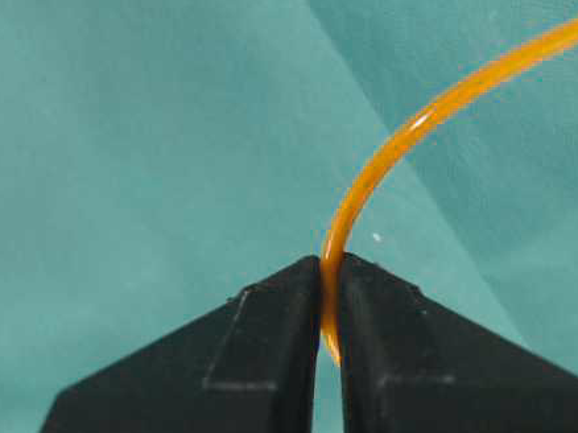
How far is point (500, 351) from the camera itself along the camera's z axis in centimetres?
9.2

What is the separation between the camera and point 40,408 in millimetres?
349

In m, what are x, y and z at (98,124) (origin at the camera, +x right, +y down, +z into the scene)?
(-0.070, -0.034, 0.321)

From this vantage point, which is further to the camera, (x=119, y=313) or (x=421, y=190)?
(x=119, y=313)

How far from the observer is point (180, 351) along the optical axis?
0.094 metres

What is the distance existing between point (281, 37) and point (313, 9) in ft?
0.047

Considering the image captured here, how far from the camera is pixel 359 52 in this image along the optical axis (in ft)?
0.927

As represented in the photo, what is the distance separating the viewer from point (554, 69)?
0.263 m

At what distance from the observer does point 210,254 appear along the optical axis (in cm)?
31.2

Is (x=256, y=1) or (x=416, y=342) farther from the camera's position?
(x=256, y=1)

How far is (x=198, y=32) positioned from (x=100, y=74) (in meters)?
0.042

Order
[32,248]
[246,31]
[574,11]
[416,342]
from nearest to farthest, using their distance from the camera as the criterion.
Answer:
[416,342] < [574,11] < [246,31] < [32,248]

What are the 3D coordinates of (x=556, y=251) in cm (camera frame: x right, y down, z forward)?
(8.5, 1.1, 27.0)

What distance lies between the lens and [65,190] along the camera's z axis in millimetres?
330

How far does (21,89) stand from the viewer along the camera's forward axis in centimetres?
33.0

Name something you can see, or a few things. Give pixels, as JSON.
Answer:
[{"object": "rubber", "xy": [437, 111]}]

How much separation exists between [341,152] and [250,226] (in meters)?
0.043

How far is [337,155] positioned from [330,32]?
0.133 feet
